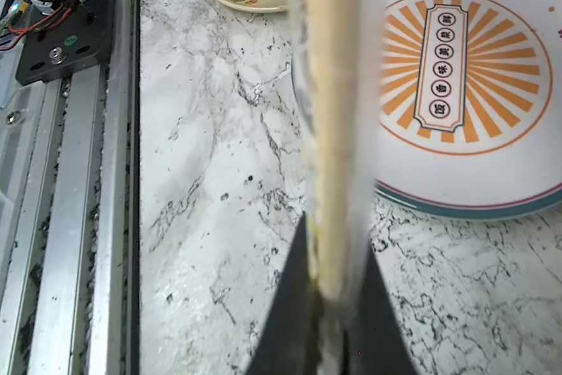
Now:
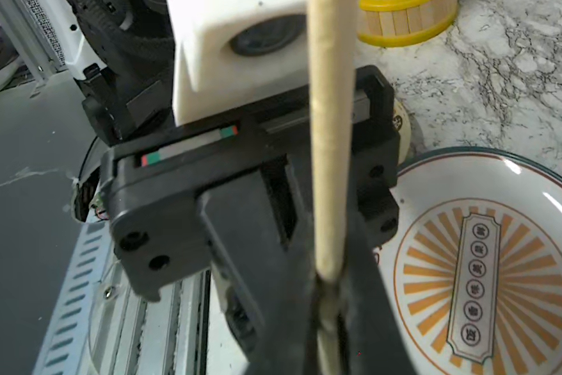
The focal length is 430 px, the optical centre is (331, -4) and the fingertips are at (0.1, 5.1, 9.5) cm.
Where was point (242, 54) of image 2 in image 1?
out of view
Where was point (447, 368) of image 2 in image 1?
[416, 140]
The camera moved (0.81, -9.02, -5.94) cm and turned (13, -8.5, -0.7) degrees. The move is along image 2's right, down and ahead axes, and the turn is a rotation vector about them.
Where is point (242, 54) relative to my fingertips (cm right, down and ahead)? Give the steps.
Match in image 1: out of view, so can't triangulate
Depth: about 9.5 cm
Right of the camera = (x - centre x) * depth / focal length = (242 - 331) * 9.5 / 430 = -2.0 cm
Down from the camera = (y - centre y) * depth / focal length = (54 - (-4)) * 9.5 / 430 = 1.3 cm
Offset = (right, down, depth) - fingertips = (-2.0, 1.3, 9.5) - (0.1, 5.1, 9.5) = (-2.1, -3.8, 0.0) cm
If I closed now, would that point be between the fingertips? no
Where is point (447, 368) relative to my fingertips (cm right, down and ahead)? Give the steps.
Match in image 1: (416, 140)
Lens distortion: small, but non-square pixels can throw off triangulation
Depth: about 27.6 cm
Right of the camera: about 7.5 cm
Down from the camera: about 22.3 cm
Offset = (right, down, depth) - fingertips = (7.5, 22.3, 27.6) - (0.1, 5.1, 9.5) = (7.4, 17.2, 18.1) cm
If I closed now, would that point be between the fingertips? no
